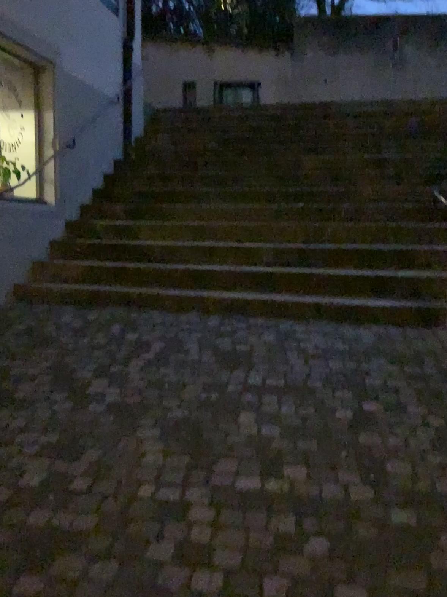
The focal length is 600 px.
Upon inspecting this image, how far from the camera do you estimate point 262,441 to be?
2584 mm

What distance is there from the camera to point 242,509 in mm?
2117

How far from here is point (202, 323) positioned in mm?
4263

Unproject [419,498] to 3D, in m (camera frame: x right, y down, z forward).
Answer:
(0.71, 0.72, 2.17)

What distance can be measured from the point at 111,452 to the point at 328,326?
2098 millimetres

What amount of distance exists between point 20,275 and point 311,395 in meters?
2.94

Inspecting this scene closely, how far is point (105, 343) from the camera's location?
3.90m

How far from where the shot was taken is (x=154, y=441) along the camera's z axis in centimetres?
261

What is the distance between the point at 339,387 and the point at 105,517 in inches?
58.2

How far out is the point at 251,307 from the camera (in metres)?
4.54

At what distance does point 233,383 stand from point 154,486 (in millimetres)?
1016

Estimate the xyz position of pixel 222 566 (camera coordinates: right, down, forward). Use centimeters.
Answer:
(0, 81, 183)

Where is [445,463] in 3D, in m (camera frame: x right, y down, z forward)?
(0.89, 0.66, 2.39)

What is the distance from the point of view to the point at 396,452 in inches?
97.4

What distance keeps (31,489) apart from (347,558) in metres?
1.18

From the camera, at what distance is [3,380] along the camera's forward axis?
10.9 ft

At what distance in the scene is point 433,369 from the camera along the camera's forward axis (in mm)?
3353
